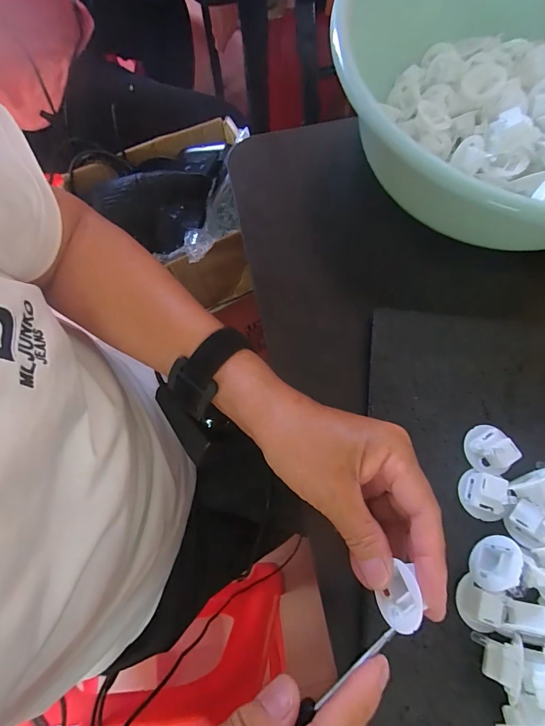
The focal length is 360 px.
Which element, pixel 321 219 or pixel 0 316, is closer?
pixel 0 316

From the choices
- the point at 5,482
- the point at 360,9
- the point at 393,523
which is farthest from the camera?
the point at 360,9

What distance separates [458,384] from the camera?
26.7 centimetres

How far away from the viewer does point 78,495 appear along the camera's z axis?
23.1 cm

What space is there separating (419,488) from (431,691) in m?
0.13

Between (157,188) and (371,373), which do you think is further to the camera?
(157,188)

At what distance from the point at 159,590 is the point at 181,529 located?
0.06 meters

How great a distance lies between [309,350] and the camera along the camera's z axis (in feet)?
0.91

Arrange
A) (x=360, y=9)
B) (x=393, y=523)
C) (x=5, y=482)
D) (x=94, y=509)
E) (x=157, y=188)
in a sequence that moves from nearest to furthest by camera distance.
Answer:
(x=5, y=482), (x=393, y=523), (x=94, y=509), (x=360, y=9), (x=157, y=188)

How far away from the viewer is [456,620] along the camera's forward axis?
224mm

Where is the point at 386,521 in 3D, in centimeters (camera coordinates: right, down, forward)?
(6.9, 9.6, 21.9)

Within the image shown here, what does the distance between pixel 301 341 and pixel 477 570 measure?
0.19 meters

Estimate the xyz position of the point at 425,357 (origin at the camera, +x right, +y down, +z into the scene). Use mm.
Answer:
(114, -4, 271)

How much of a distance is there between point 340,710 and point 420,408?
0.17 meters

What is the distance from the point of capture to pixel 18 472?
0.19m

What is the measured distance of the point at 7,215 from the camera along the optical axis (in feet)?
0.67

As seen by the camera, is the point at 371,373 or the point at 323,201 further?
the point at 323,201

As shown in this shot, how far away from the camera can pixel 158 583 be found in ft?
1.14

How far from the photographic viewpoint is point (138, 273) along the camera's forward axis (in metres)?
0.26

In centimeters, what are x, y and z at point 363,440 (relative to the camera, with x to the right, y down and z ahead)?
(5.1, 4.4, 20.5)

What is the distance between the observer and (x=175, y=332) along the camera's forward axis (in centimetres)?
24.6

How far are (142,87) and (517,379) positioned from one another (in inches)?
28.40

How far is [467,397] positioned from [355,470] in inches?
4.72
